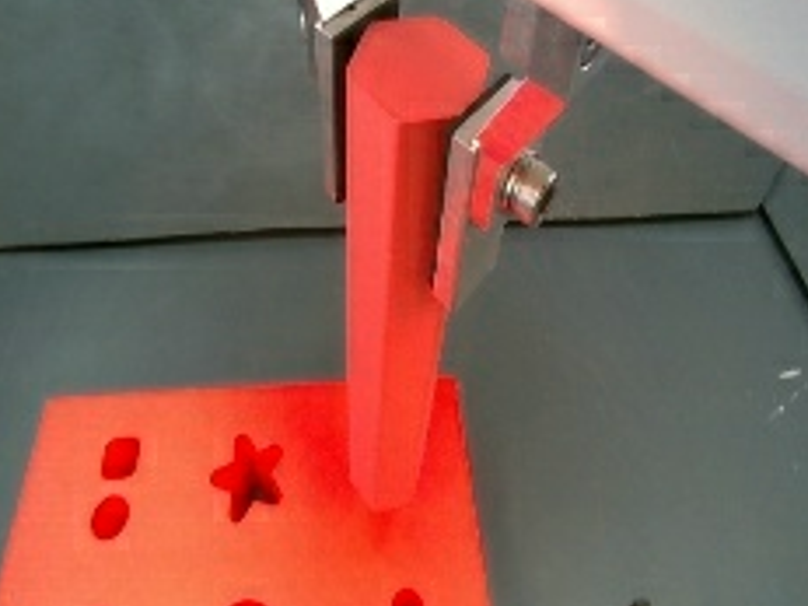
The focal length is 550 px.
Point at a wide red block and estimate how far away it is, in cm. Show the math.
Position in the image: (243, 527)
Edge pixels: (1, 577), (484, 577)
Size in pixels = 484 - 1 = 483 px
Physical size ≈ 22.7 cm
Distance = focal length × physical size / size in pixels = 550 × 22.7 / 483 = 25.8 cm
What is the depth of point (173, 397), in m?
0.30
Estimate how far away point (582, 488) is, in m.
0.34
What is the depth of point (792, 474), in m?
0.34
